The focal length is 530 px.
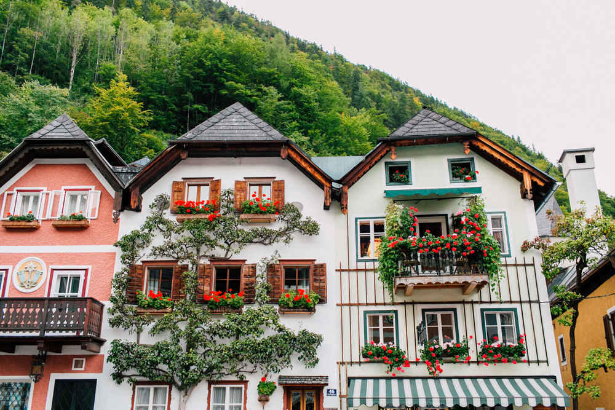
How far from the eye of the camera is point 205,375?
15445 mm

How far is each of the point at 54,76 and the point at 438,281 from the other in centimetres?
4251

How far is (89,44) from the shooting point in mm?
49188

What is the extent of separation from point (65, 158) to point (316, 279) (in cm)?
978

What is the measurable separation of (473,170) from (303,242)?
6.19 meters

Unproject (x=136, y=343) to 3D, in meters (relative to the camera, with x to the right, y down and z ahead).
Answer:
(-5.10, 4.14, 15.68)

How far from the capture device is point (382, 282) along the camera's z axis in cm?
1594

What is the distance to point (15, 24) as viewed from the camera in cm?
4831

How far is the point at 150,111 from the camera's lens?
117ft

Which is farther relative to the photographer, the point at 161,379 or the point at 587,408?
the point at 587,408

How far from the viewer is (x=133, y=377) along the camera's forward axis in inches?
622

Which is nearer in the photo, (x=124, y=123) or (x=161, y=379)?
(x=161, y=379)

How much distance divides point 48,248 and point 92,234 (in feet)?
4.80

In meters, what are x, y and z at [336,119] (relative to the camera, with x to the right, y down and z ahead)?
(1.96, -5.87, 36.16)

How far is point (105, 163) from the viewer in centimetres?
1731

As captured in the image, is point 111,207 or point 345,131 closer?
point 111,207

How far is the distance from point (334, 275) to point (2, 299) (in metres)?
9.77

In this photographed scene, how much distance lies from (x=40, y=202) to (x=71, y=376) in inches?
233

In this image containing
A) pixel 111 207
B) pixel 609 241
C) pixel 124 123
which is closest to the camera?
pixel 609 241

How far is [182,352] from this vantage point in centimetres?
1557

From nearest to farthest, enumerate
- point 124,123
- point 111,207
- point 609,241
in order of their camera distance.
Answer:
point 609,241, point 111,207, point 124,123

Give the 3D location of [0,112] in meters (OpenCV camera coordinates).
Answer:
(-18.24, -5.51, 31.27)

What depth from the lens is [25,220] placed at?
17297mm
